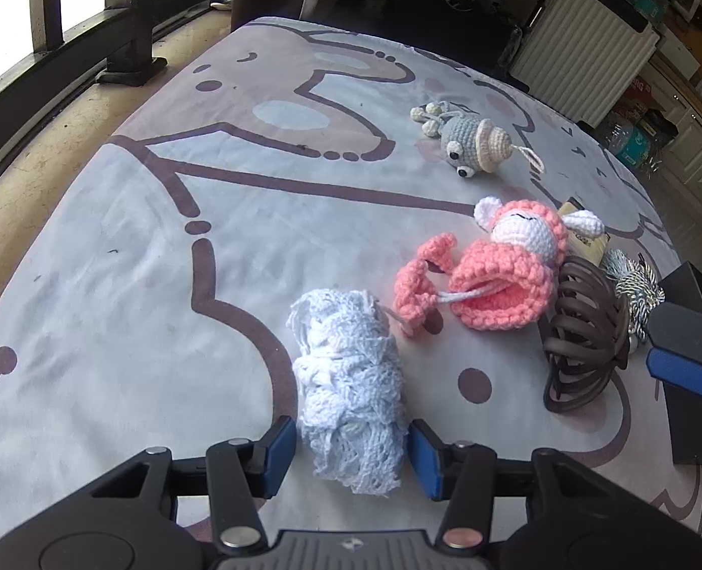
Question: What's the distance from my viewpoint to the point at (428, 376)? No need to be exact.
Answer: About 19 cm from the camera.

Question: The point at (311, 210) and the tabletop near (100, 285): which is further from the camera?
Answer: The point at (311, 210), it's more distant.

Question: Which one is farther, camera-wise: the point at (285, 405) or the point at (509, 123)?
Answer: The more distant is the point at (509, 123).

